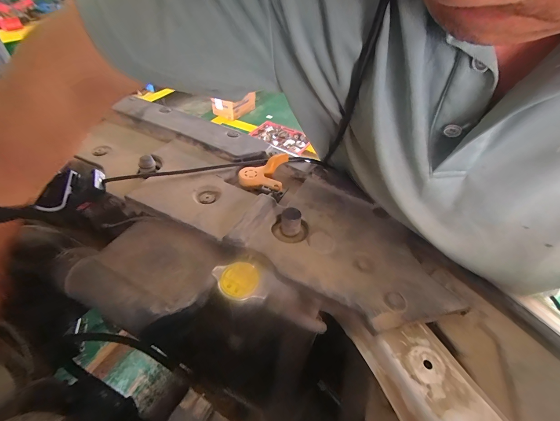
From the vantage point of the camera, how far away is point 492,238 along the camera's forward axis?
25.5cm

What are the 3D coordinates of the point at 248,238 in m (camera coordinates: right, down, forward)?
(-0.036, 0.032, 0.304)

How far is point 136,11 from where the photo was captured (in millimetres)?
205

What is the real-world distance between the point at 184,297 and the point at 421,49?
0.310 meters

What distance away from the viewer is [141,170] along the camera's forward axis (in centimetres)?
38.1

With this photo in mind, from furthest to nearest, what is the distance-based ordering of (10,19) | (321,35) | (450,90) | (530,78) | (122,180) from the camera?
1. (10,19)
2. (122,180)
3. (321,35)
4. (450,90)
5. (530,78)

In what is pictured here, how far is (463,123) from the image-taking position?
0.631 feet

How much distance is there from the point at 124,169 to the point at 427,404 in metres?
0.445

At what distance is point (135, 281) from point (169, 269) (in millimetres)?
39

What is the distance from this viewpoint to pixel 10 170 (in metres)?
0.257

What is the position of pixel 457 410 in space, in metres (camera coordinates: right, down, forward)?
(0.139, 0.156, 0.210)

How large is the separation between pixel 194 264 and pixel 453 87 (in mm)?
309

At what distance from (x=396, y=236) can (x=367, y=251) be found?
0.179 ft

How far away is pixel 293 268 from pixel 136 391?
1540 millimetres

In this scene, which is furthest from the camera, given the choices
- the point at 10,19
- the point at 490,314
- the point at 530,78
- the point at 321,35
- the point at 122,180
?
the point at 10,19

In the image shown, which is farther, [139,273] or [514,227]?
[139,273]

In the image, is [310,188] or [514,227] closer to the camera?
[514,227]

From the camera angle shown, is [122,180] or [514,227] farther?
[122,180]

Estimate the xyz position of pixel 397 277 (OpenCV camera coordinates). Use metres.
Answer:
(0.127, 0.073, 0.292)

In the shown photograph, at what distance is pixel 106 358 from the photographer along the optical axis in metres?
1.129

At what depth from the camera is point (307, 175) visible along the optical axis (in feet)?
1.327

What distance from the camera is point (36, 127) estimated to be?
24.0 centimetres

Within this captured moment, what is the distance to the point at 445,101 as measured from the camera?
19.0cm
